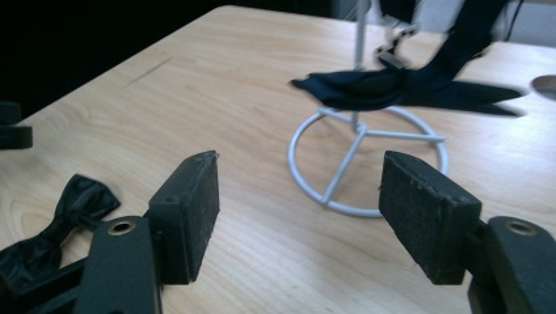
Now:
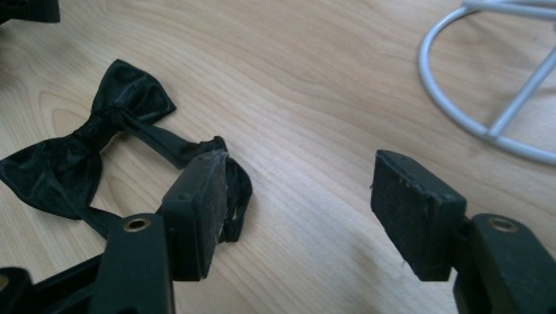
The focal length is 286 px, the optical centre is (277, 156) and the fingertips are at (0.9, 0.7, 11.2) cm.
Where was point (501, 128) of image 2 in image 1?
[329, 195]
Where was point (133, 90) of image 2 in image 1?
[86, 196]
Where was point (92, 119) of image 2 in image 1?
[55, 222]
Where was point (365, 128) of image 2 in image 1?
[250, 205]
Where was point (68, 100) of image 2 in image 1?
[35, 205]
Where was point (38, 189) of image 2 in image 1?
[11, 279]
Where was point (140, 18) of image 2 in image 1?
[96, 134]
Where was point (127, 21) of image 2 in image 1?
[86, 136]
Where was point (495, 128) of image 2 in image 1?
[325, 195]
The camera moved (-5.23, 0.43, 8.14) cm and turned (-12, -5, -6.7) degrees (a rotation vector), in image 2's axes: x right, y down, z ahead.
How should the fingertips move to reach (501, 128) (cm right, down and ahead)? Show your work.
Match in image 1: (329, 195)
Lens distortion: small
With the camera's turn undone = (329, 195) rotated by (12, 5, 6.7) degrees = (353, 142)
Disparity in x = 353 - 501 = -148 px
Pixels from centre = 353 - 277 = 76 px
Depth = (focal length * move right - pixels from centre * move ahead) / disparity = (286 * (-5.23) - 76 * 8.14) / (-148) = (-1495.78 - 618.64) / (-148) = -2114.42 / (-148) = 14.3 cm
Right of the camera = (x - centre x) * depth / focal length = (501 - 277) * 14.3 / 286 = 11.2 cm
Down from the camera = (y - centre y) * depth / focal length = (128 - 156) * 14.3 / 286 = -1.4 cm
From the fingertips = (right, down, depth) - fingertips = (11.2, -1.4, 14.3) - (0.9, 0.7, 11.2) = (10.3, -2.1, 3.1) cm
Would closing now pinch that exact spot? no
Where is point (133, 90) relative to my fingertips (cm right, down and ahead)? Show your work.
Match in image 1: (86, 196)
Lens distortion: small
With the camera's turn undone = (86, 196) rotated by (12, 5, 6.7) degrees = (120, 115)
Disparity in y = 115 - 90 = 25 px
Pixels from centre = 115 - 156 = -41 px
Depth = (focal length * move down - pixels from centre * move ahead) / disparity = (286 * 0.43 - (-41) * 8.14) / 25 = (122.98 - (-333.74)) / 25 = 456.72 / 25 = 18.3 cm
Right of the camera = (x - centre x) * depth / focal length = (133 - 277) * 18.3 / 286 = -9.2 cm
Down from the camera = (y - centre y) * depth / focal length = (90 - 156) * 18.3 / 286 = -4.2 cm
From the fingertips = (right, down, depth) - fingertips = (-9.2, -4.2, 18.3) - (0.9, 0.7, 11.2) = (-10.1, -4.9, 7.1) cm
Would closing now pinch that exact spot? no
